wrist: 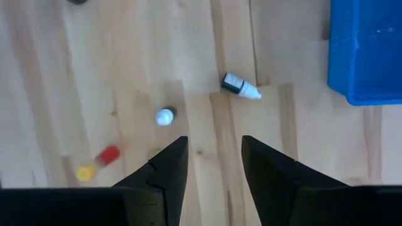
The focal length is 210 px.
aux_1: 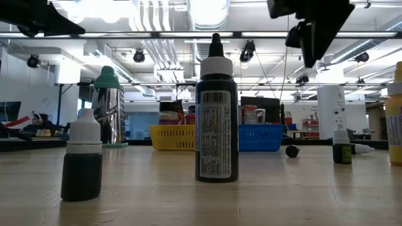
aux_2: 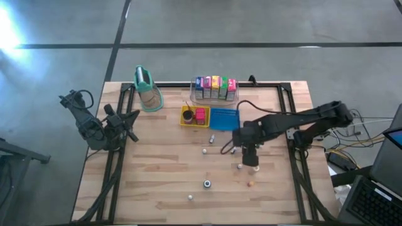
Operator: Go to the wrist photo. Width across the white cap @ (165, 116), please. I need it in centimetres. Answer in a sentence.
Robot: I'd say 1.8 centimeters.
